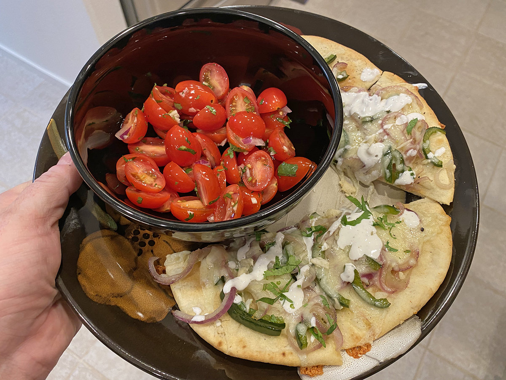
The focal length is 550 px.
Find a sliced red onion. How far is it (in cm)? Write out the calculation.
Position in the image: (211, 316)
Opposite edges: (179, 320), (233, 301)
Span in the image = √((233 - 179)² + (320 - 301)²) = 57 px
Physical span ≈ 3.4 cm
Distance from the camera = focal length · physical span / span in the image = 550 · 3.4 / 57 = 32.8 cm
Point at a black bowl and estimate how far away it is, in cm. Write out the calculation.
Position in the image: (180, 61)
Opposite edges: (65, 111), (338, 91)
Span in the image = √((338 - 65)² + (111 - 91)²) = 274 px
Physical span ≈ 16.9 cm
Distance from the camera = focal length · physical span / span in the image = 550 · 16.9 / 274 = 33.9 cm
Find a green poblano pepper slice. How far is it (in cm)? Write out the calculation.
Position in the image: (367, 294)
Opposite edges: (353, 280), (384, 308)
Span in the image = √((384 - 353)² + (308 - 280)²) = 42 px
Physical span ≈ 2.6 cm
Distance from the camera = focal length · physical span / span in the image = 550 · 2.6 / 42 = 34.0 cm
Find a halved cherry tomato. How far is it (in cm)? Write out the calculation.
Position in the image: (147, 197)
Opposite edges: (126, 195), (168, 199)
Span in the image = √((168 - 126)² + (199 - 195)²) = 42 px
Physical span ≈ 2.4 cm
Distance from the camera = focal length · physical span / span in the image = 550 · 2.4 / 42 = 31.4 cm
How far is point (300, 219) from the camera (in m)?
0.371
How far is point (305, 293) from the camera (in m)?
0.343
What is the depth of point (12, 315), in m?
0.351
